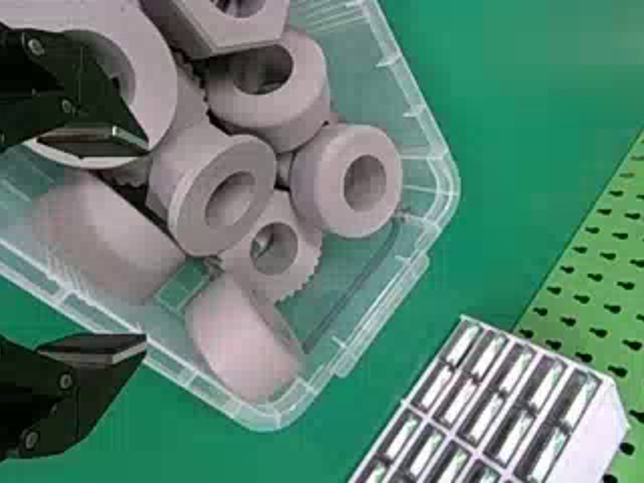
Q: Tell me the distance from the viewpoint to point (490, 335).
A: approximately 62.9 cm
Q: How distant is point (490, 335) from point (230, 242)?
A: approximately 44.1 cm
Q: Work out how far point (417, 399) is from the camera's viewpoint.
A: approximately 62.8 cm
Q: Work out how far point (198, 236) is from the camera's viewpoint.
A: approximately 31.7 cm
Q: If I'm looking through this camera, how far away is point (166, 141)?
A: approximately 31.3 cm
Q: How distant is point (397, 359) from point (302, 459)?
A: approximately 18.6 cm
Q: What depth does the camera see point (302, 459) at?
A: approximately 55.5 cm
Q: Figure out whether point (397, 359) or point (230, 242) is nearer the camera.
A: point (230, 242)
